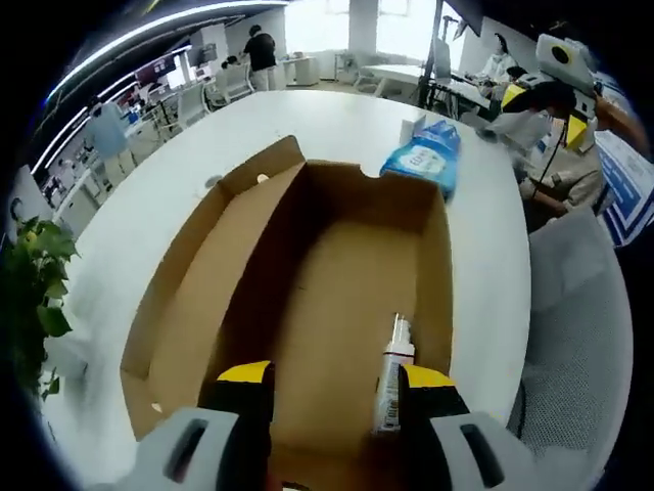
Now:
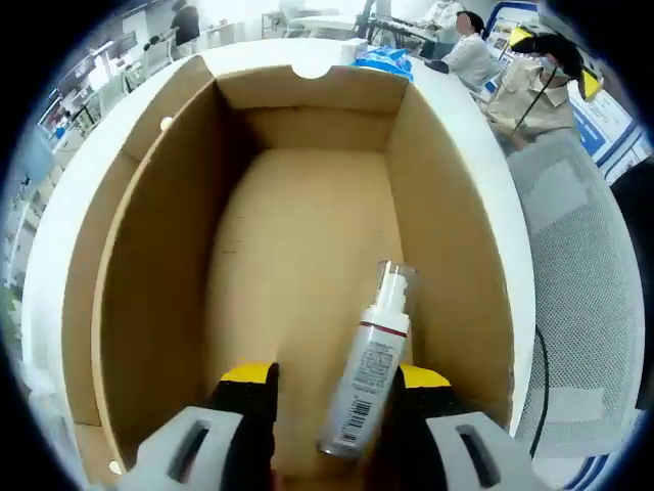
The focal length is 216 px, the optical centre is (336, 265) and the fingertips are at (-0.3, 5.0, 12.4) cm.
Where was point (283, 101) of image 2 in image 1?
[351, 187]
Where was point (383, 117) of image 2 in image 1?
[421, 208]
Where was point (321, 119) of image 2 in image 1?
[376, 203]
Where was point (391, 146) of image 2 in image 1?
[423, 232]
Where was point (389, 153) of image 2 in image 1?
[422, 237]
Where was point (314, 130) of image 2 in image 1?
[372, 209]
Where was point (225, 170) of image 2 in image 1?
[305, 226]
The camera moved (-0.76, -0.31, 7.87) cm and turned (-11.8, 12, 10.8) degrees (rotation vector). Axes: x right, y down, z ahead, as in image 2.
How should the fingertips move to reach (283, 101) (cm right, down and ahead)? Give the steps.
Match in image 1: (351, 187)
Lens distortion: too large to triangulate
Depth ≈ 13.0 cm
Right of the camera ≈ -4.2 cm
Down from the camera ≈ -12.9 cm
From the fingertips = (right, down, depth) − fingertips = (-4.2, -12.9, 13.0) − (-0.3, 5.0, 12.4) = (-3.9, -17.9, 0.6) cm
Between the fingers? no
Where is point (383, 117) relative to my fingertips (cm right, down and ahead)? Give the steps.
Match in image 1: (421, 208)
Lens distortion: too large to triangulate
Depth ≈ 14.7 cm
Right of the camera ≈ 3.9 cm
Down from the camera ≈ -12.5 cm
From the fingertips = (right, down, depth) − fingertips = (3.9, -12.5, 14.7) − (-0.3, 5.0, 12.4) = (4.2, -17.5, 2.3) cm
Between the fingers? no
